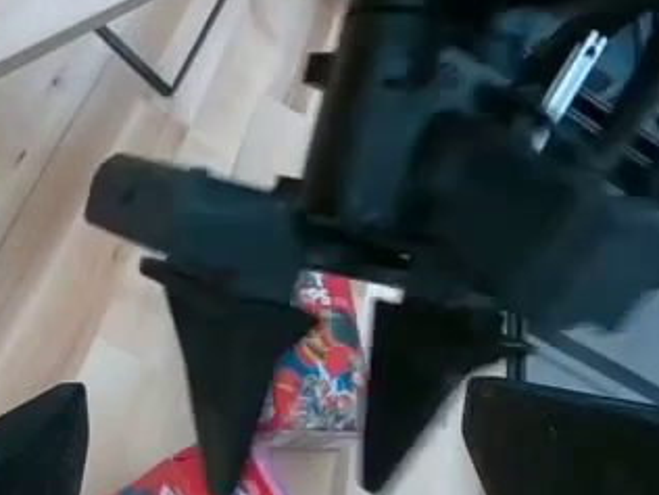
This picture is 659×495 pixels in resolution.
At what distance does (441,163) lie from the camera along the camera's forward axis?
20.0 cm

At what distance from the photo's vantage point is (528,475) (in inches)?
3.66

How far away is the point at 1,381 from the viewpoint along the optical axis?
1.147 feet

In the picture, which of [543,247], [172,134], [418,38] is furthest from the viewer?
[172,134]

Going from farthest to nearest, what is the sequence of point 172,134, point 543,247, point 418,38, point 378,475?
point 172,134 > point 378,475 > point 418,38 > point 543,247

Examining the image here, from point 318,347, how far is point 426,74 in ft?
0.856

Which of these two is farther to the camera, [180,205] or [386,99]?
[386,99]

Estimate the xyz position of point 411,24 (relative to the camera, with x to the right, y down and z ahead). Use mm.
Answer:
(22, -62, 201)

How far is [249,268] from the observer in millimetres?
166

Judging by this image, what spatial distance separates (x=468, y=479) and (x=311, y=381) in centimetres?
16.6

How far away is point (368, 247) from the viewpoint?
213 mm

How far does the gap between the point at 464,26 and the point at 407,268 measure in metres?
0.073

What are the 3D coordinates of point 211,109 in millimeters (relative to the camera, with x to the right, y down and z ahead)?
(-97, -111, 550)

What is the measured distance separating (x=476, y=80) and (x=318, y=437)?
10.73 inches

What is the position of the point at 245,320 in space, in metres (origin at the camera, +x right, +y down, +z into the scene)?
(-0.024, 0.020, 0.187)

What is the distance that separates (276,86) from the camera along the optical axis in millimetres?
608

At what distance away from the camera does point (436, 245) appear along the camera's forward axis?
0.202 metres

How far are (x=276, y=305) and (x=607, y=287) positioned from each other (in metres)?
0.083

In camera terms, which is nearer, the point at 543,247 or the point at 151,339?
the point at 543,247

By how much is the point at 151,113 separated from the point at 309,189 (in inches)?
13.37

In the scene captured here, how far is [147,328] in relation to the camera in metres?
0.419

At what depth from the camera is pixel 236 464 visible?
0.671ft

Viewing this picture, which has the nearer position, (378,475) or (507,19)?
(507,19)
